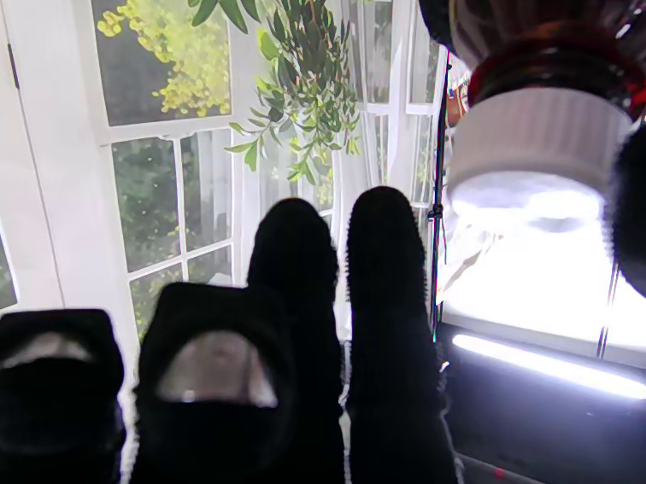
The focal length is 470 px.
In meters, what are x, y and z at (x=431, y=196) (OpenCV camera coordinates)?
(0.301, -0.128, 1.397)

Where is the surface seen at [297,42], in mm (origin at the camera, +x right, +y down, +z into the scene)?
(-43, -319, 757)

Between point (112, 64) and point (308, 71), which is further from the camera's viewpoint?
point (308, 71)

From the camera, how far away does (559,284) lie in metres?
2.56

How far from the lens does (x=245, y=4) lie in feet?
2.08

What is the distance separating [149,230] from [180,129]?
5.34 inches

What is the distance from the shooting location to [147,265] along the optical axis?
585mm

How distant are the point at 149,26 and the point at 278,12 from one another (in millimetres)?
256

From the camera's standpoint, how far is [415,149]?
1.27m

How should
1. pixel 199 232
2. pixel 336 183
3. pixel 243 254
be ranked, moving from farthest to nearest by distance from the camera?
pixel 336 183
pixel 243 254
pixel 199 232

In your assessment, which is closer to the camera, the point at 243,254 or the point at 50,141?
the point at 50,141

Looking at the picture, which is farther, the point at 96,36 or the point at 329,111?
the point at 329,111

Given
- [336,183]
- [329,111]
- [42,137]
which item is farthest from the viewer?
[336,183]

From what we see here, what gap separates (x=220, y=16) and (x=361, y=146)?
1.566 ft

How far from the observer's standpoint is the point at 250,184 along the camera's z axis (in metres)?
0.72

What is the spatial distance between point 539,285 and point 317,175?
2099 millimetres

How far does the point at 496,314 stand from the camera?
2.80 m

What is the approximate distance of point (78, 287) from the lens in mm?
499

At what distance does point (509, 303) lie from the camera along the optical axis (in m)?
2.73

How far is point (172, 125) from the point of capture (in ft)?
1.85

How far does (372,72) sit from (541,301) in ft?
6.52

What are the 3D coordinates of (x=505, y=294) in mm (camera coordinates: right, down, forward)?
(984, 291, 2739)

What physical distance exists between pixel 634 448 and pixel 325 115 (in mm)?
2538
